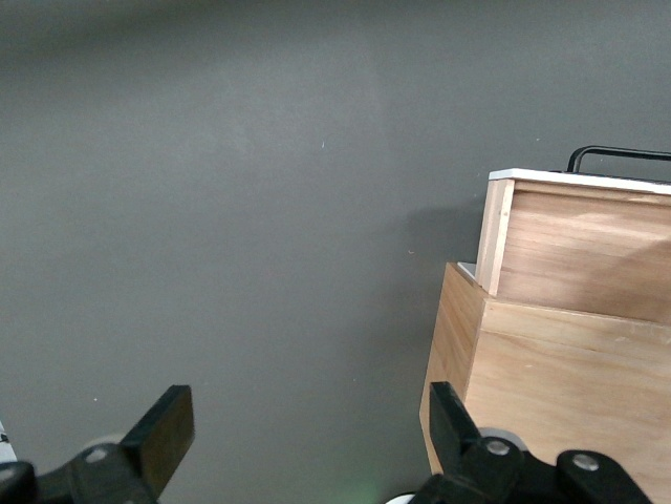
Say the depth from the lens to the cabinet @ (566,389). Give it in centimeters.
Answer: The depth is 41.0 centimeters.
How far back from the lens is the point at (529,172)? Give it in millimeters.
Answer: The camera is 397 millimeters from the point at (529,172).
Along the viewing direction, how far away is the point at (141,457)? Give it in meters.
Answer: Somewhere near 0.114 meters.
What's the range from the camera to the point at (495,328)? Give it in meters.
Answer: Looks like 0.404 meters.
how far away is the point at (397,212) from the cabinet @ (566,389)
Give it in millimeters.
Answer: They're about 311 millimeters apart.
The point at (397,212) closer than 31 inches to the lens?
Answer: yes
